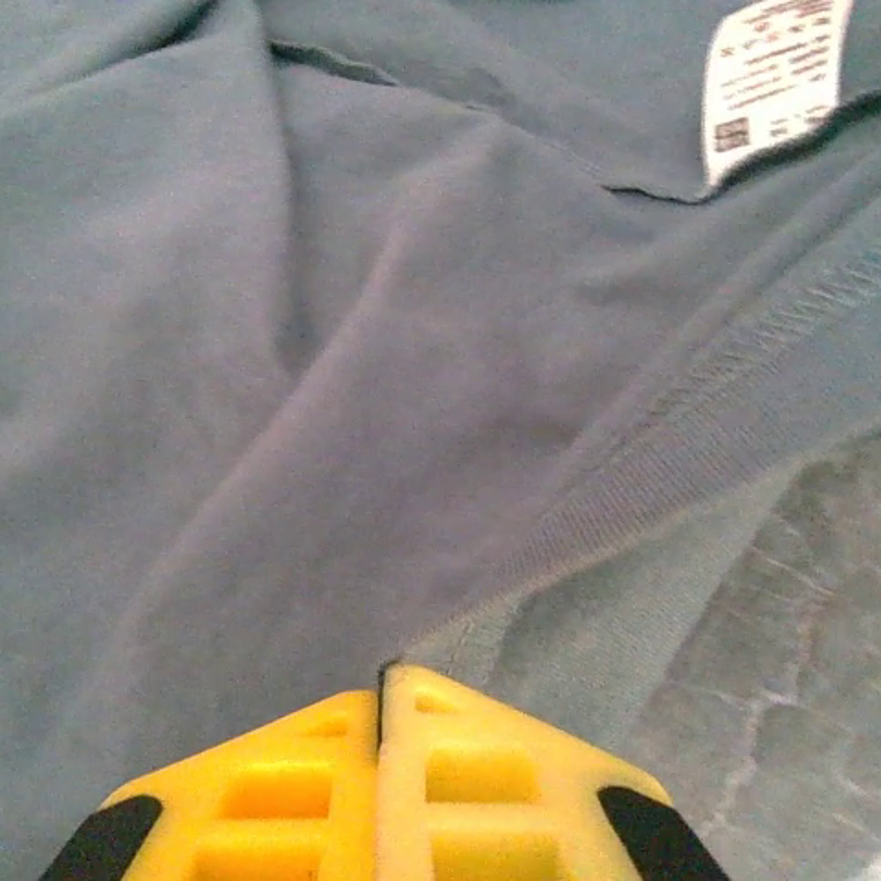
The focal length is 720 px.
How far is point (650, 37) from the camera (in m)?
0.23
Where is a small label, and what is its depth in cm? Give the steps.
Position in the image: (773, 65)
Edge pixels: (705, 82), (837, 101)
Size in the image = sqrt((837 - 705)^2 + (101 - 82)^2) = 133 px
Actual size: about 3.3 cm
Distance = focal length * actual size / size in the image = 720 * 3.3 / 133 = 17.9 cm
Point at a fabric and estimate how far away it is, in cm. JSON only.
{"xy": [243, 340], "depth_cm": 18.8}
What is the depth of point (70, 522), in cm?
16.9
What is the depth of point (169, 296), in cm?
19.5
